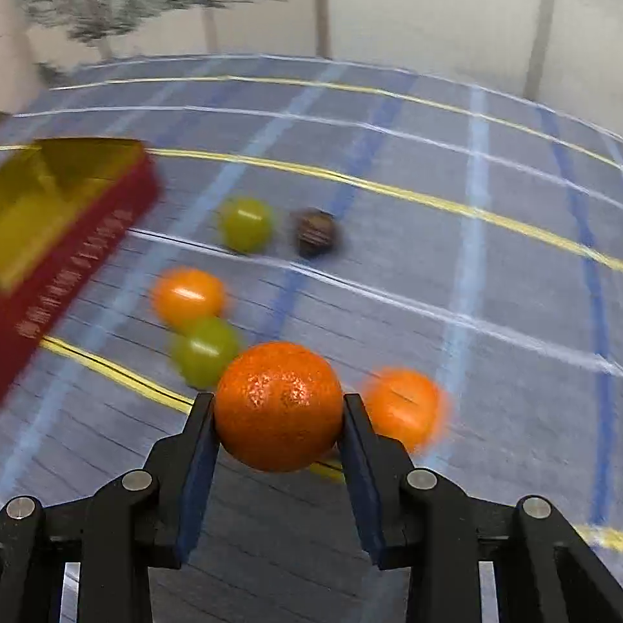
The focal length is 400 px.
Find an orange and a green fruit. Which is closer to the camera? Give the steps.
Orange: pixel (277, 396), depth ~ 10.2 cm
Green fruit: pixel (245, 218), depth ~ 24.5 cm
Compare the depths: 10.2 < 24.5
Answer: orange
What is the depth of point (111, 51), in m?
1.213
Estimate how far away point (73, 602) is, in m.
0.130
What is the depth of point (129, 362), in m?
0.217
